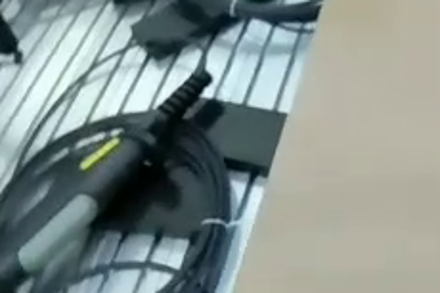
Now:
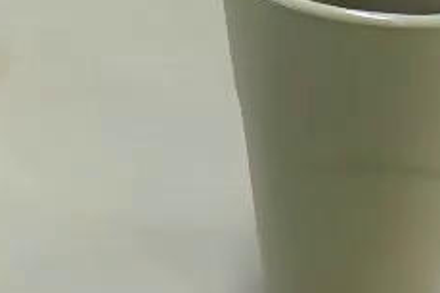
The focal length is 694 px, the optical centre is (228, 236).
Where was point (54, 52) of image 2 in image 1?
[437, 2]
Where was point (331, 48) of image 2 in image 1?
out of view
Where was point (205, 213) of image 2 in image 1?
out of view
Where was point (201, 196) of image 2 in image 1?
out of view
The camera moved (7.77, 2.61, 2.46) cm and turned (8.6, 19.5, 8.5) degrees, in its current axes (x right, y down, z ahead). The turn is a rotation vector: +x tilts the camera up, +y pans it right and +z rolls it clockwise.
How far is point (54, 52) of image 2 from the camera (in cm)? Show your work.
In image 1: (437, 2)
Lens distortion: too large to triangulate
Depth by eye ≈ 42.1 cm
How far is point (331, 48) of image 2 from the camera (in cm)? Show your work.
In image 1: out of view, so can't triangulate
Depth by eye ≈ 14.7 cm
